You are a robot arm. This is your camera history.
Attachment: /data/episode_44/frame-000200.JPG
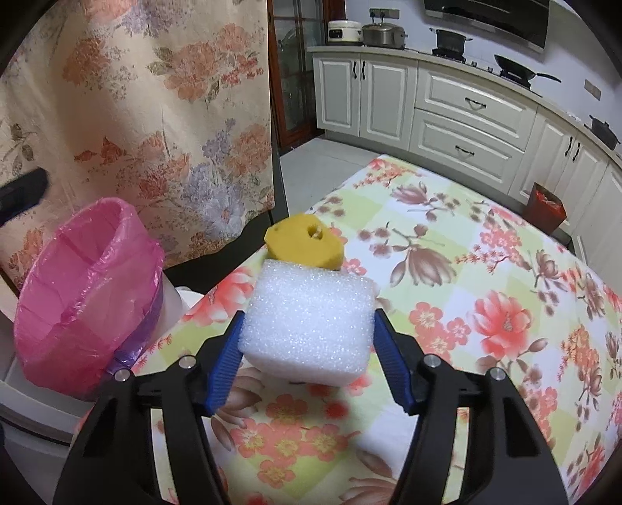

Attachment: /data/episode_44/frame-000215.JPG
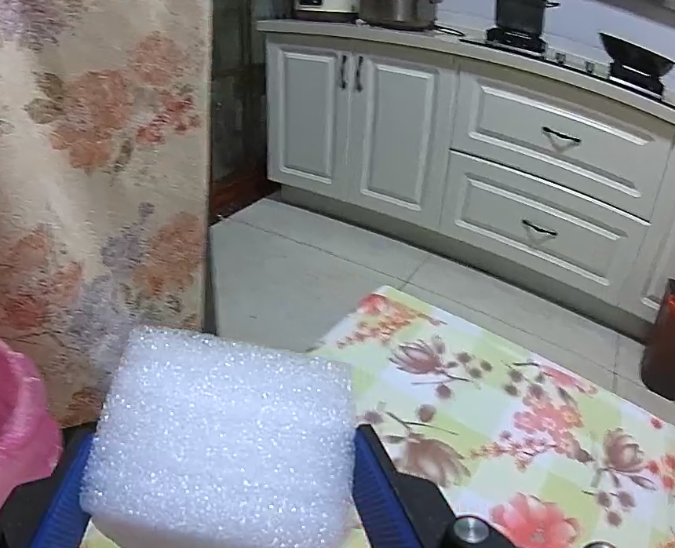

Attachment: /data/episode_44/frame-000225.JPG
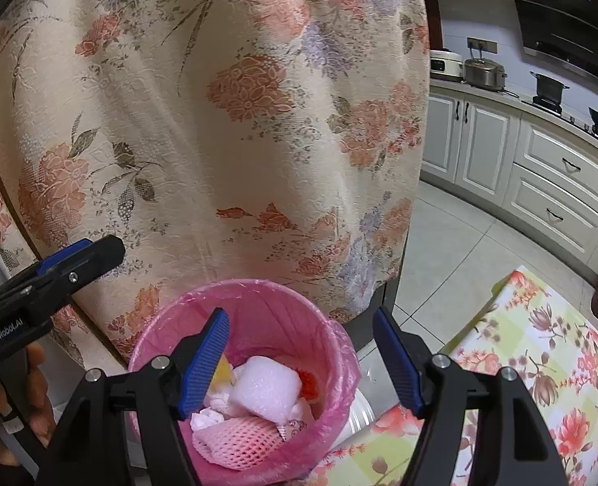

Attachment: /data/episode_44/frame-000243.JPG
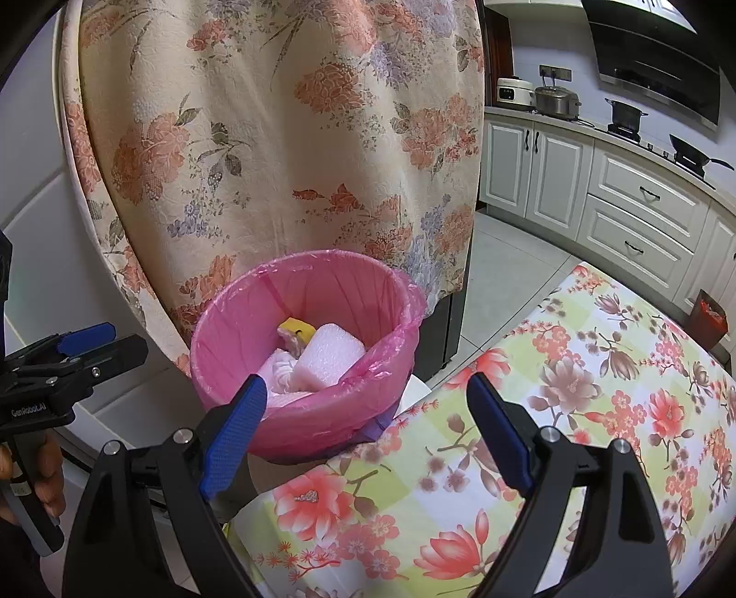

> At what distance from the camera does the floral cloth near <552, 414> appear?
22.5 centimeters
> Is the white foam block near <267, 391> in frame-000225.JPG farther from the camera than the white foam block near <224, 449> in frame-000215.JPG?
yes
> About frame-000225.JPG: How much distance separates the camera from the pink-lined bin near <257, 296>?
29.9 centimeters
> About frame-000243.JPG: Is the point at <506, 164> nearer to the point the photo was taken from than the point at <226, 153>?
no
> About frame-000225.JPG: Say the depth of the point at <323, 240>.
33.9 centimeters
